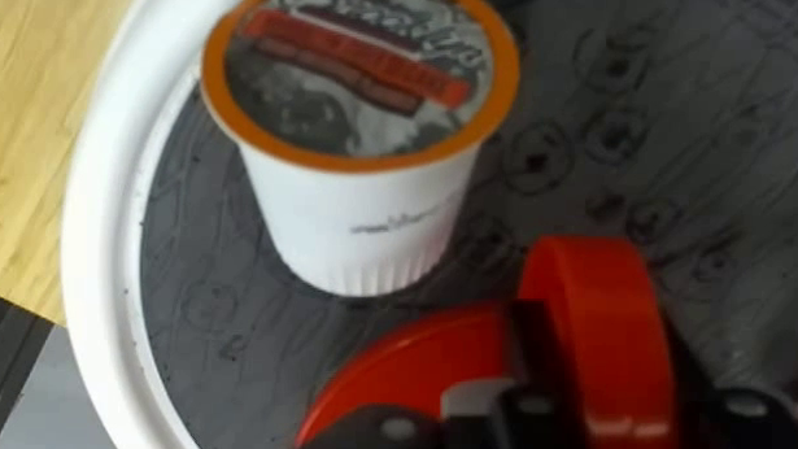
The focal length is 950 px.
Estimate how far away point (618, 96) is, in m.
0.176
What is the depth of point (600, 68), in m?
0.172
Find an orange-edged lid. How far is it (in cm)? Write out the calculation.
Location: (358, 66)
Edge pixels: (203, 66), (518, 66)
Size in pixels = 518 - 203 = 315 px
True size: about 4.8 cm
Distance = focal length * true size / size in pixels = 950 * 4.8 / 315 = 14.5 cm
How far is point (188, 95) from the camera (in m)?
0.178
